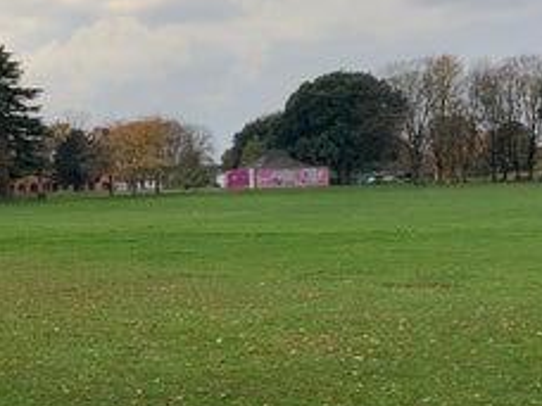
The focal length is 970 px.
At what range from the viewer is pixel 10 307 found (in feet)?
54.4

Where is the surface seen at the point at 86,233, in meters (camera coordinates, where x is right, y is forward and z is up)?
(-7.44, 38.98, -1.25)

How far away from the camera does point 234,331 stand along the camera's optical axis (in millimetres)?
13773

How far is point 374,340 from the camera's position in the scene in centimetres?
1297

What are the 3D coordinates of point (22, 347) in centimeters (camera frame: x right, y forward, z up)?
(-318, 1220, -188)

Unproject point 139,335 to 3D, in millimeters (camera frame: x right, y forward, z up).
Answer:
(-1809, 13315, -1838)

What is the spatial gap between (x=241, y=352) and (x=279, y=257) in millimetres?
14959

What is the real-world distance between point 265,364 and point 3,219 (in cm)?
4589

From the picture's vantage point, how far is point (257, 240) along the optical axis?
3330cm

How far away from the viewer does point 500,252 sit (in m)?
27.0

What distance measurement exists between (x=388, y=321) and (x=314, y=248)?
594 inches

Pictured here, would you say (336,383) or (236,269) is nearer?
(336,383)

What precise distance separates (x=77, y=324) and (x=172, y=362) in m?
3.65

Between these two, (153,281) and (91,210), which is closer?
(153,281)

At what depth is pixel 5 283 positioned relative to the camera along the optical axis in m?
20.8

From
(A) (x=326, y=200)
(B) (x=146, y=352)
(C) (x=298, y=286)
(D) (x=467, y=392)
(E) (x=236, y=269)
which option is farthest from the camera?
(A) (x=326, y=200)

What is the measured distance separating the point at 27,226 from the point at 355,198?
36.8 metres

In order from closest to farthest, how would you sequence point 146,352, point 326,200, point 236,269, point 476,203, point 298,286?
point 146,352, point 298,286, point 236,269, point 476,203, point 326,200

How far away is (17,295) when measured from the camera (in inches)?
727

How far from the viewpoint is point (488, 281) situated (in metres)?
20.4

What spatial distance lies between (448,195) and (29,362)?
68.1 meters

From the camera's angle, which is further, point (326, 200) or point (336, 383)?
point (326, 200)

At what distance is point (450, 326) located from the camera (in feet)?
46.8
